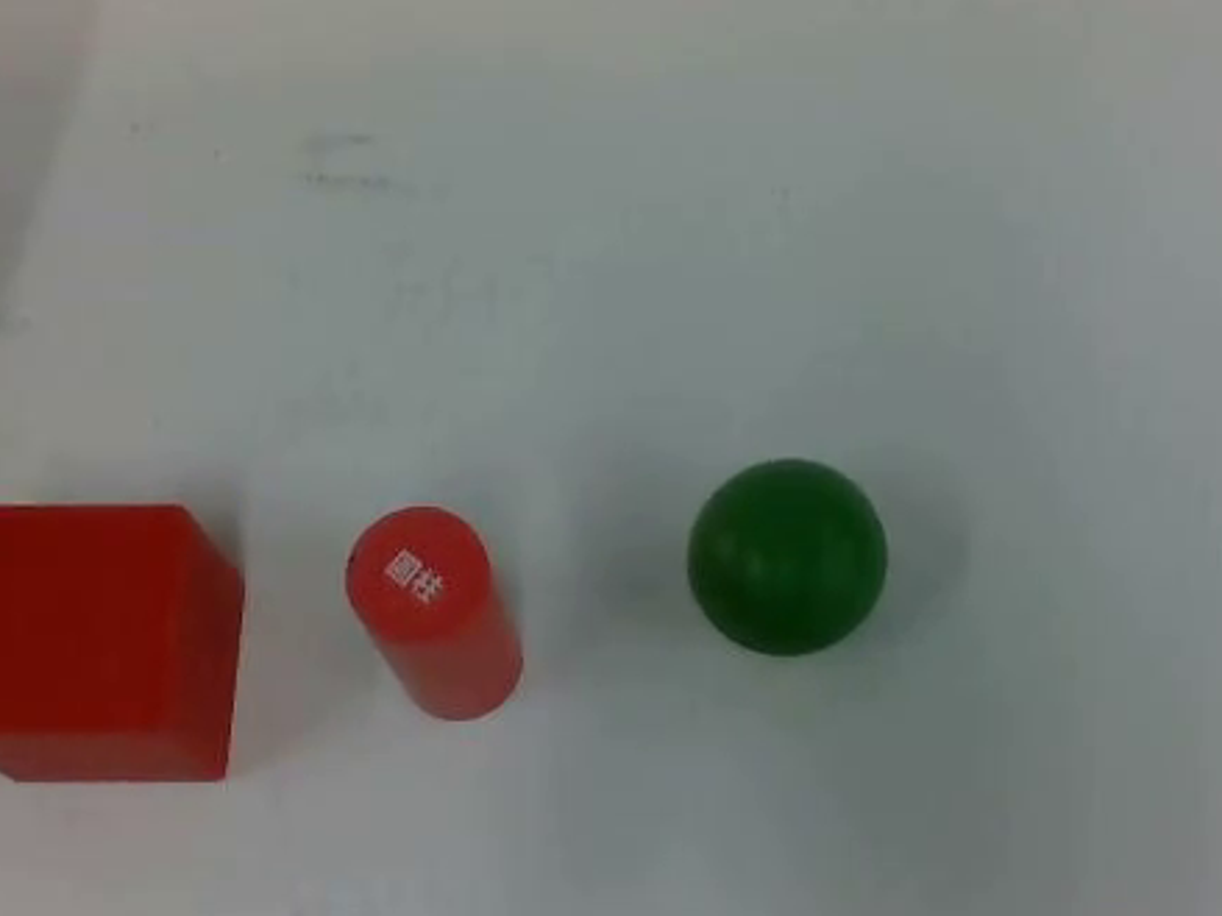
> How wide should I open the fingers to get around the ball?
Best guess: 4.4 cm.
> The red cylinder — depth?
Maybe 33.7 cm.
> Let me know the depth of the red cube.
The depth is 35.0 cm.
